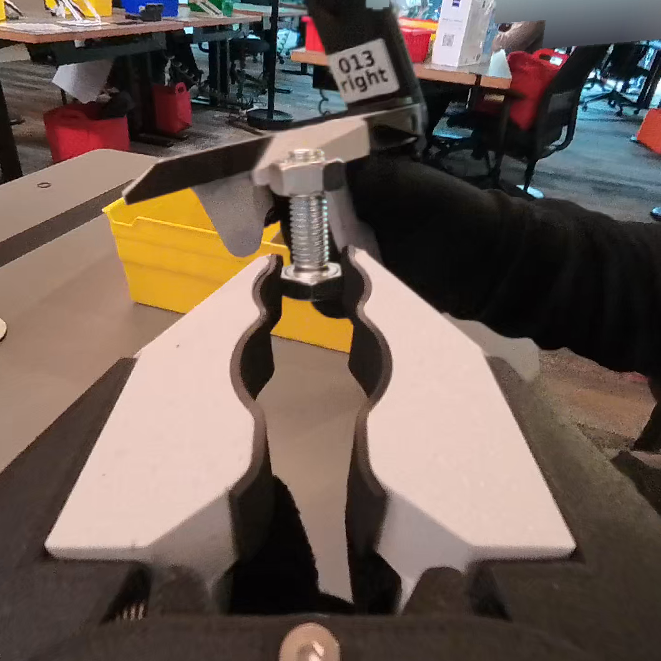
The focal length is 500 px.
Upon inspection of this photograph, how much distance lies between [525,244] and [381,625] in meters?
0.295

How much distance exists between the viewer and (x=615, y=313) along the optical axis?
32.7 centimetres

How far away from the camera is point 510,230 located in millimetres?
310

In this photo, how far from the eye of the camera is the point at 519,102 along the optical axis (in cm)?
222.5

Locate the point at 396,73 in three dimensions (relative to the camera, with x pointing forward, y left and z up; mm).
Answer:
(285, -38, 148)

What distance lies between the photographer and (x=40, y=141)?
10.067ft

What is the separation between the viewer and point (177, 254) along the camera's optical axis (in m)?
0.449

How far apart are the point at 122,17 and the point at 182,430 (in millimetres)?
3431

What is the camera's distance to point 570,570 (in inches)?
2.48

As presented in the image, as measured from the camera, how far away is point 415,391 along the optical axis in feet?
0.287

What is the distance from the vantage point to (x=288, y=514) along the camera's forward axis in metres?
0.324

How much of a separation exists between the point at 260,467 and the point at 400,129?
7.77 inches

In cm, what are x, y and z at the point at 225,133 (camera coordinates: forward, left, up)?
(361.3, 77.5, 144.9)

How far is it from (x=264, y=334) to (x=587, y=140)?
506.0 centimetres

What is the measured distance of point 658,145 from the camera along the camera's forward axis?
13.618 feet

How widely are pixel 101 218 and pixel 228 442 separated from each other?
0.674 m

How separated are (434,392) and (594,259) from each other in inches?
11.28

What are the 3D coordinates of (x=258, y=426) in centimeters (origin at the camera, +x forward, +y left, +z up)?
(8.0, 1.2, -1.5)
